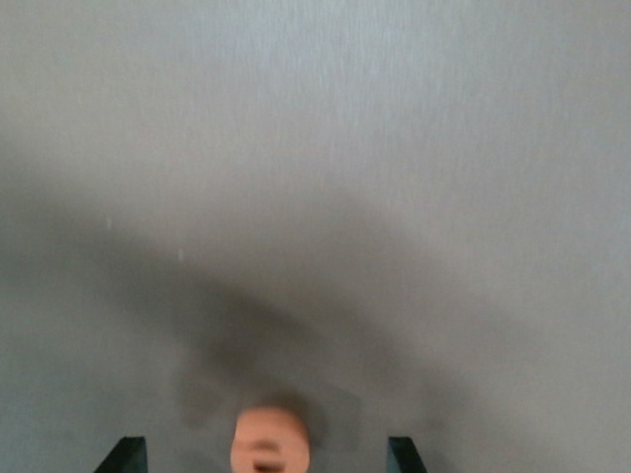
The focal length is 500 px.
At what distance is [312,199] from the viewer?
0.478 ft

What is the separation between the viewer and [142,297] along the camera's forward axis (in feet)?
0.487

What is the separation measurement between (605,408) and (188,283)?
13.9 centimetres

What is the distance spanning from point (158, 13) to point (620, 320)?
16.3 cm

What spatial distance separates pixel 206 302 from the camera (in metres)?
0.149

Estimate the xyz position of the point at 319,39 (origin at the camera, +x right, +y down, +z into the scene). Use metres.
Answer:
(0.001, -0.054, 0.139)

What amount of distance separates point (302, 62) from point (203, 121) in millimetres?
32

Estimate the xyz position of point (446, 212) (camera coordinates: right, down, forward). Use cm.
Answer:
(3.8, -0.7, 14.8)

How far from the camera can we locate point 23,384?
0.498 ft

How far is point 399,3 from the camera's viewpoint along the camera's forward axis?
0.453 feet

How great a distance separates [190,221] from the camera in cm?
14.5

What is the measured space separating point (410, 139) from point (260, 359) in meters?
0.080

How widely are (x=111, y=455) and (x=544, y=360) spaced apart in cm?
13.3

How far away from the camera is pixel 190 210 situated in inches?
5.70

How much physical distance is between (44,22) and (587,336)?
18.3 cm

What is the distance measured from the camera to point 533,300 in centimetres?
15.3

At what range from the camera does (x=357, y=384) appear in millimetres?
156

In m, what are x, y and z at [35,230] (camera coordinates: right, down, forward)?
(-0.083, -0.002, 0.144)
